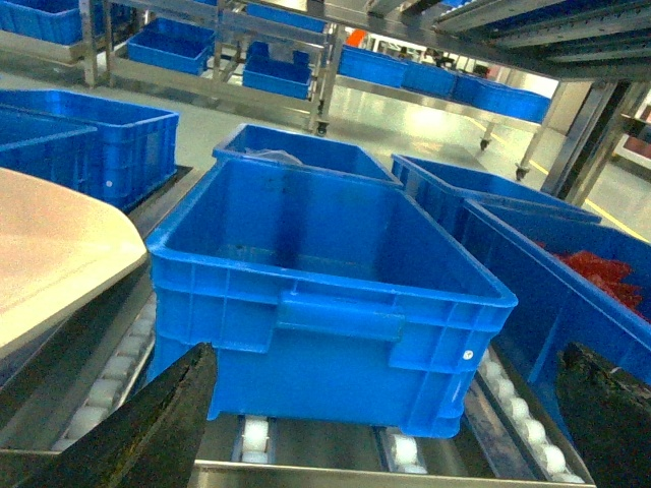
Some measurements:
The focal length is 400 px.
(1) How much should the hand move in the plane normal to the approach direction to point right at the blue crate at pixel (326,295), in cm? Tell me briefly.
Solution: You'd move 2.0 centimeters left and 12.4 centimeters down.
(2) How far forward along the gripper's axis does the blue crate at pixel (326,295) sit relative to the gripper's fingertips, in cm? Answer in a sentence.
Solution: The blue crate at pixel (326,295) lies ahead of the gripper tips, along the gripper axis, by 18.8 centimeters.
